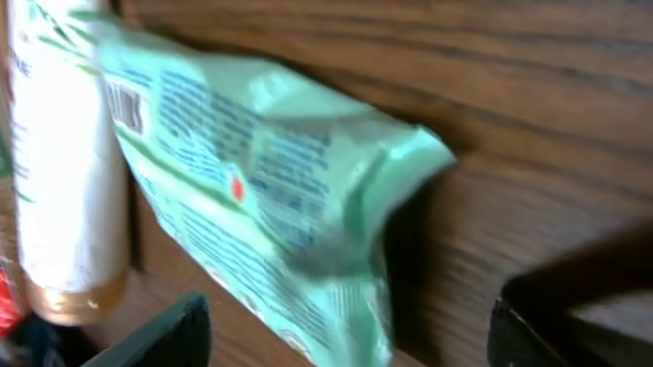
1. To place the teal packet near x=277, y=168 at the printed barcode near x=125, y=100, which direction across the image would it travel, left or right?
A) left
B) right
A) left
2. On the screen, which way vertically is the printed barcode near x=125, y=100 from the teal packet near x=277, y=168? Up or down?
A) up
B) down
A) up
